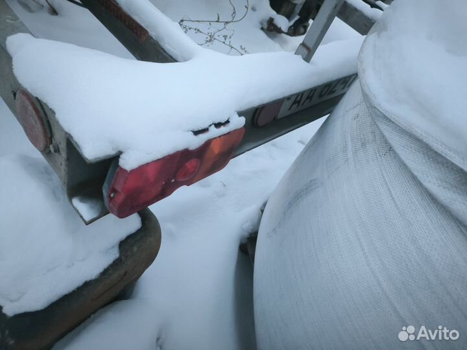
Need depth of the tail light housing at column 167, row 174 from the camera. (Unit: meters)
0.477 m
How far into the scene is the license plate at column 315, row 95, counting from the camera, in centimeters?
77.7 cm
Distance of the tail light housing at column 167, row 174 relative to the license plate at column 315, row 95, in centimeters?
46.7 cm
